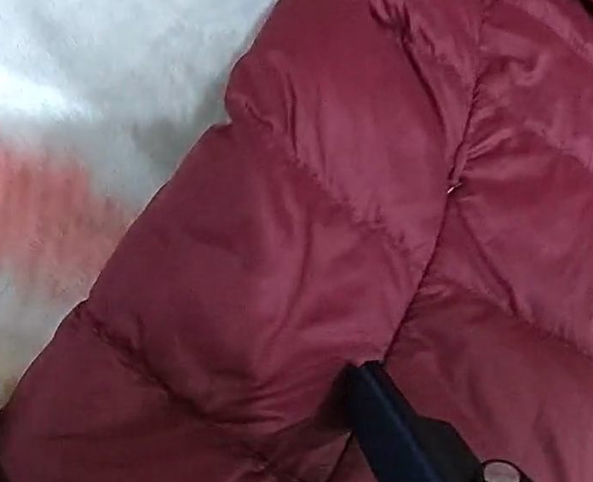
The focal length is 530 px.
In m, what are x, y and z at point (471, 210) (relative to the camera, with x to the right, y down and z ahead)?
(0.052, -0.009, 0.149)

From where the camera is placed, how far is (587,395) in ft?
0.465

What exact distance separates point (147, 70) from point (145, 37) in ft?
0.036

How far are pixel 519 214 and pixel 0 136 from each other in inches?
5.91

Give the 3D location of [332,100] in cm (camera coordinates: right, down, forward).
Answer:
(1.0, -3.5, 13.1)

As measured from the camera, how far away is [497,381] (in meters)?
0.134

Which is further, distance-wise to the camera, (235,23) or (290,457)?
(235,23)

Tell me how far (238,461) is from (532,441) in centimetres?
8.5

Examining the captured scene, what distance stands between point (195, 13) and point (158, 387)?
0.349 ft

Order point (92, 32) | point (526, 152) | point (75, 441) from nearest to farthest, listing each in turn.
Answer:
point (75, 441) → point (92, 32) → point (526, 152)

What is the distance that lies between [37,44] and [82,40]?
0.013 m

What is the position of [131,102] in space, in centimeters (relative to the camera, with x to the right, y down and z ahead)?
(-4.3, -3.7, 13.1)

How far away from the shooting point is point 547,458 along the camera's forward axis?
0.428ft

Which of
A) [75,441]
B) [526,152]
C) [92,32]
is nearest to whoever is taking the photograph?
[75,441]

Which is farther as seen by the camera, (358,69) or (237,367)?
(358,69)

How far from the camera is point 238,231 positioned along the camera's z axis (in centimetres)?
11.2

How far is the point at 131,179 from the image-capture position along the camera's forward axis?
126 mm

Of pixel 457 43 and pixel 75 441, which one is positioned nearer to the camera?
pixel 75 441

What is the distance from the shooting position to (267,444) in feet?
0.359

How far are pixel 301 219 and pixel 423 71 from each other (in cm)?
6.6

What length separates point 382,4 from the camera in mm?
149

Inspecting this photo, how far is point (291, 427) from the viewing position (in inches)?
4.41

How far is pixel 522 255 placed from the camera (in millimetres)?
151
